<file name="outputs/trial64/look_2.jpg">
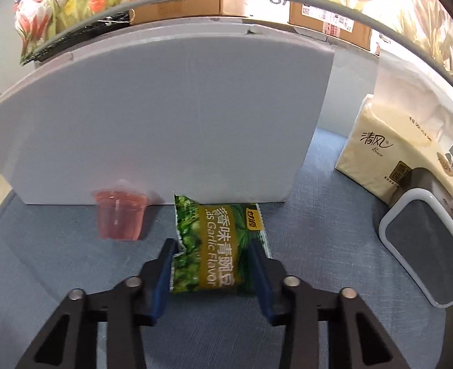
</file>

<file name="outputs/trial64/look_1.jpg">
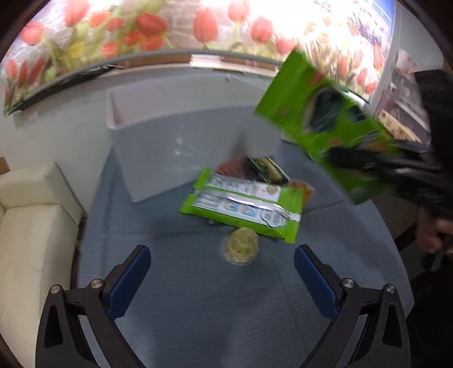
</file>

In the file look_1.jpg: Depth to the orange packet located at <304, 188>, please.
230 millimetres
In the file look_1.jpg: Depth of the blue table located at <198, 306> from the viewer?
157 millimetres
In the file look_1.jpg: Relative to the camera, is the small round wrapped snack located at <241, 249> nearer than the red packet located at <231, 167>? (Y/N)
Y
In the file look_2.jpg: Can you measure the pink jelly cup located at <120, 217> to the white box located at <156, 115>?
74 millimetres
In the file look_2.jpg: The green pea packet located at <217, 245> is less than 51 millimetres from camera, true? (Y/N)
N
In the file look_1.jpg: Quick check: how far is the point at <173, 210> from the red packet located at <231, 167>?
110 millimetres
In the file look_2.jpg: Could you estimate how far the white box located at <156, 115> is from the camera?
93 millimetres
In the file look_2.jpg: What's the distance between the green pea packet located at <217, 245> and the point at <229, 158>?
52 millimetres
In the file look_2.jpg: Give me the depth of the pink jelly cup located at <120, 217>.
121 millimetres
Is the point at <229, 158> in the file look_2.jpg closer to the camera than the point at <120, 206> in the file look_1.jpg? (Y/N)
Y
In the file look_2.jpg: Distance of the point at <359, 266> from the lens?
122 millimetres
